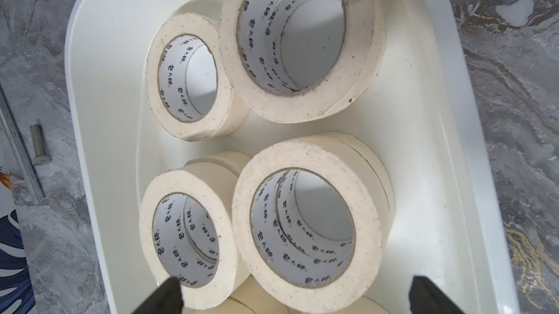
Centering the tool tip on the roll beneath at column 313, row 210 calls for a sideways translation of 1.2 cm to the right.
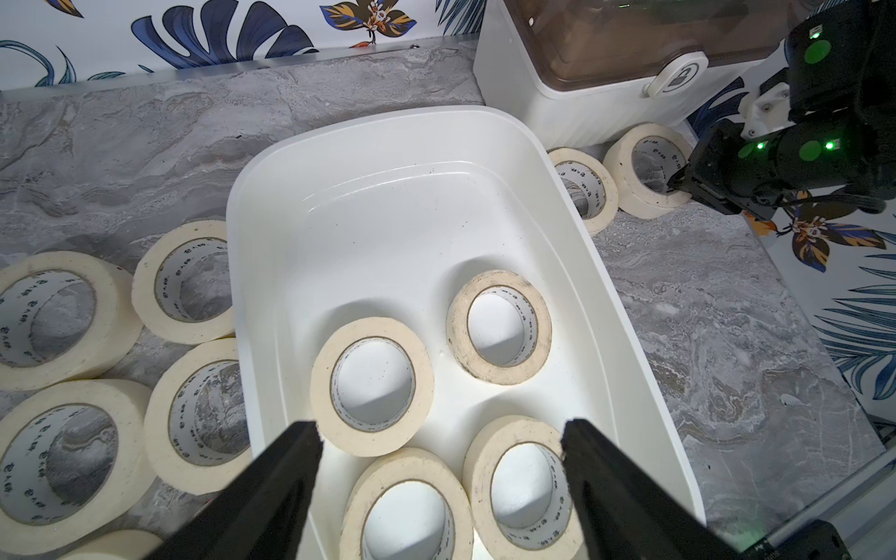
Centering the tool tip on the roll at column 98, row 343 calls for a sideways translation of 30.1 cm to the left.
